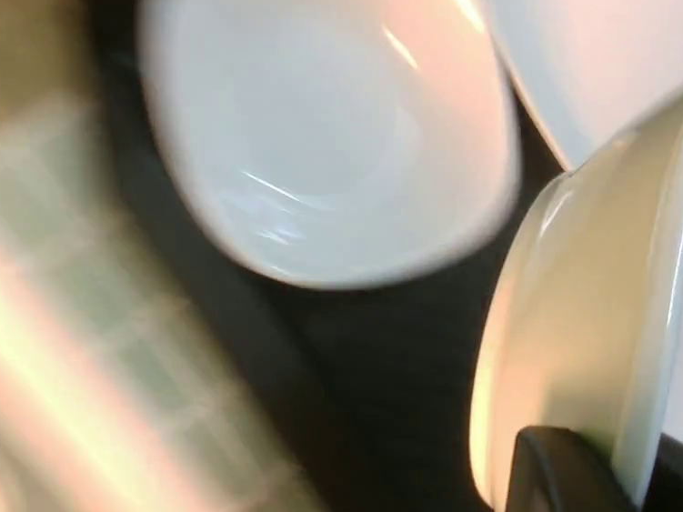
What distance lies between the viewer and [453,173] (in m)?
0.335

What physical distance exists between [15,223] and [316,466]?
15.1 centimetres

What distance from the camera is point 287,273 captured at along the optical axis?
312 millimetres

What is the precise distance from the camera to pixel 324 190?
0.321 metres

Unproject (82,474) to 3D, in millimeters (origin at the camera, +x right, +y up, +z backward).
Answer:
(-98, -83, -302)

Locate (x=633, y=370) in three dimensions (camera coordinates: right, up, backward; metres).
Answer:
(0.035, -0.014, -0.102)

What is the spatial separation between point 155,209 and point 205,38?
0.218 ft

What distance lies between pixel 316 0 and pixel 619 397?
0.790ft

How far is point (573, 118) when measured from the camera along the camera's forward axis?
35.0cm

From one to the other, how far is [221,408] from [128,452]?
0.129 feet

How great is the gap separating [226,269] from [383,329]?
0.069 metres

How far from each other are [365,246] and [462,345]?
0.199 feet

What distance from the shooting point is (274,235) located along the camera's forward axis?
31.2cm

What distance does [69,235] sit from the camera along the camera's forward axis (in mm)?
305

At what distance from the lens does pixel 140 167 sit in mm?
308

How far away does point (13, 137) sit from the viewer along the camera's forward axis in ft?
0.979

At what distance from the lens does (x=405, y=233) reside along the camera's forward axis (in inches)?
13.01

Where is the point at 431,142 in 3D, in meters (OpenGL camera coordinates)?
(0.036, 0.045, -0.334)
